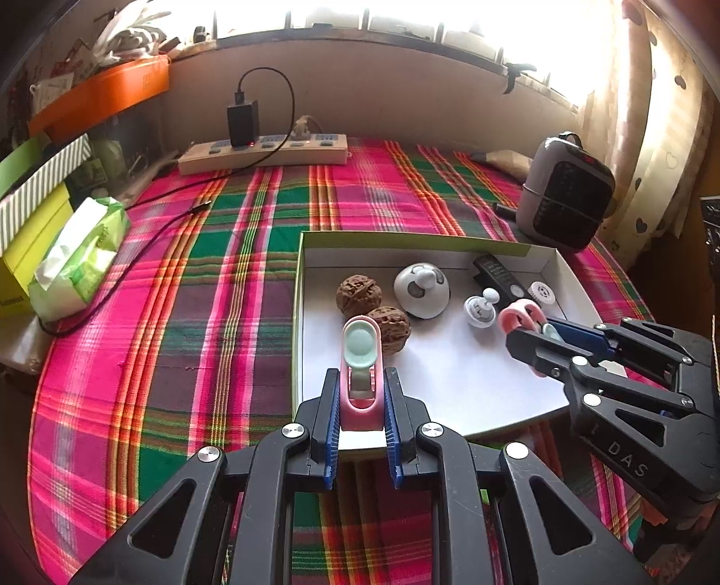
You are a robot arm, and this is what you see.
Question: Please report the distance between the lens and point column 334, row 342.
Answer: I'd estimate 175mm.

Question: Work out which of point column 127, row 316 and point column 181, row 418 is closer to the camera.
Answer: The closer one is point column 181, row 418.

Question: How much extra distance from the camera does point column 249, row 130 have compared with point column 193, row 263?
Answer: About 103mm further away.

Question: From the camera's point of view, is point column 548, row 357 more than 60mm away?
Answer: Yes

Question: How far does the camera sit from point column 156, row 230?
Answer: Estimated at 233mm.

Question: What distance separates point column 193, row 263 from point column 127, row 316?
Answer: Approximately 75mm.

